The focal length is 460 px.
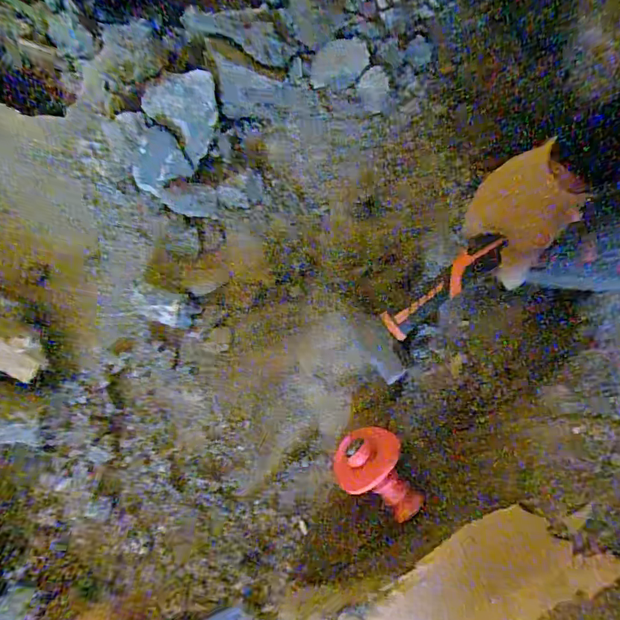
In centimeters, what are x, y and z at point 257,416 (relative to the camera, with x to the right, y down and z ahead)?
(-6.1, 12.3, 53.7)

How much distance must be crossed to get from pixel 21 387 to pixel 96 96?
0.391 m

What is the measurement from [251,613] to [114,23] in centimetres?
76.0

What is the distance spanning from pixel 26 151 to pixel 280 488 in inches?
21.13

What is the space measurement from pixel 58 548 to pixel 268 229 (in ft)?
1.406

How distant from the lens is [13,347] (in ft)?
1.631

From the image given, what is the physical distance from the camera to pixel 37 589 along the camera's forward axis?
482 millimetres

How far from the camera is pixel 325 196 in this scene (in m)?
0.599

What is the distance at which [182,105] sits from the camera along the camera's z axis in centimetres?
55.5

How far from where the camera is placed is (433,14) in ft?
2.122

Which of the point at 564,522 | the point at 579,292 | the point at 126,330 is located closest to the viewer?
the point at 564,522

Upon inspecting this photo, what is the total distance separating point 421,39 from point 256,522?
65.0 centimetres

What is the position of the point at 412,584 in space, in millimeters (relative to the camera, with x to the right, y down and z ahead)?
(95, 254, 430)

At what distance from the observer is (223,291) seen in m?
0.570

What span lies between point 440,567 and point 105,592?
1.131 feet

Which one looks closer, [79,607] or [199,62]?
[79,607]

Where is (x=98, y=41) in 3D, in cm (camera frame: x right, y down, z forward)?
(-30.3, -38.5, 66.4)

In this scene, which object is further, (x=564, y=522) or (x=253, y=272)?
(x=253, y=272)

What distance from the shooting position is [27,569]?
488mm

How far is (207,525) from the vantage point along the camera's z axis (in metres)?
0.506

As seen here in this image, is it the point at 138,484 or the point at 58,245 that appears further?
the point at 58,245

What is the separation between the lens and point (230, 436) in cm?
53.2

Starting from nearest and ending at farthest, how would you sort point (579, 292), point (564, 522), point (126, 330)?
point (564, 522)
point (579, 292)
point (126, 330)
